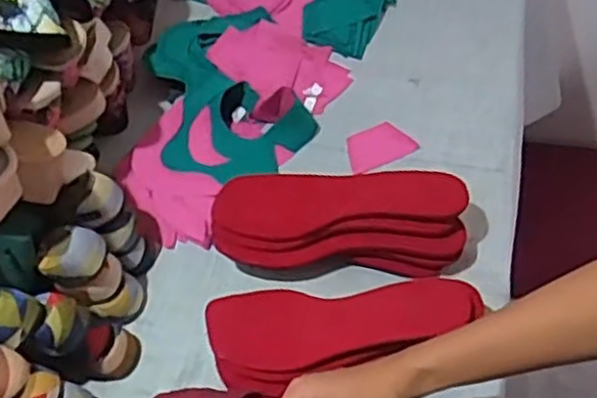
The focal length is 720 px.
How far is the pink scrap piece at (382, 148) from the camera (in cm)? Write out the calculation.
Endpoints: (350, 168), (417, 142)
Actual size ≈ 8.4 cm
Size in the image = √((417 − 350)² + (168 − 142)²) = 72 px
Distance from the camera = focal length × actual size ÷ size in the image = 720 × 8.4 ÷ 72 = 84.0 cm
